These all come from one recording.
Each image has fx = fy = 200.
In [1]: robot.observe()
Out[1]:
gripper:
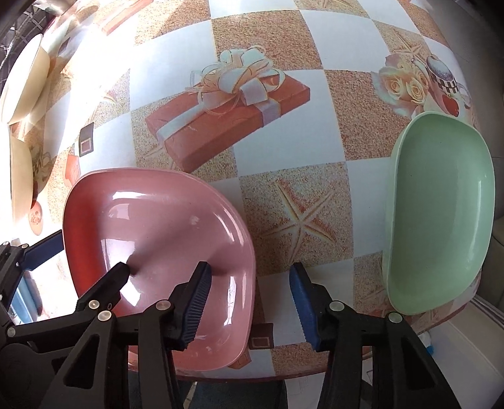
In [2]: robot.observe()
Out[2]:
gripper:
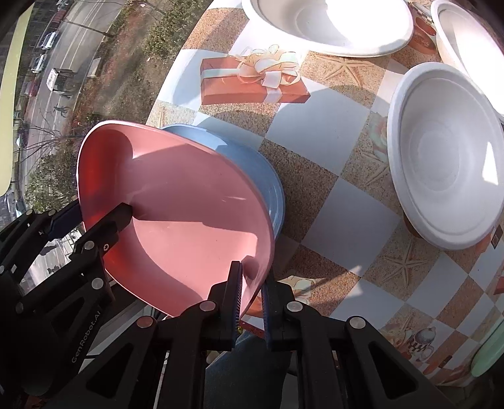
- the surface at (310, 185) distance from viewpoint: 130 mm
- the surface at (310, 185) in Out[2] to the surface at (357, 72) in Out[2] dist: 92 mm
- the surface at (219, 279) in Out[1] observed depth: 139 mm
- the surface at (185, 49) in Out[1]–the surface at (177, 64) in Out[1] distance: 15 mm
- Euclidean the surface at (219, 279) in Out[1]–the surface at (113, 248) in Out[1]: 97 mm
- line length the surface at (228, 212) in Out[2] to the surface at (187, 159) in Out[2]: 40 mm
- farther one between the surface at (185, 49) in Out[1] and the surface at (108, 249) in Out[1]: the surface at (108, 249) in Out[1]
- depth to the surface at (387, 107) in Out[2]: 104 mm
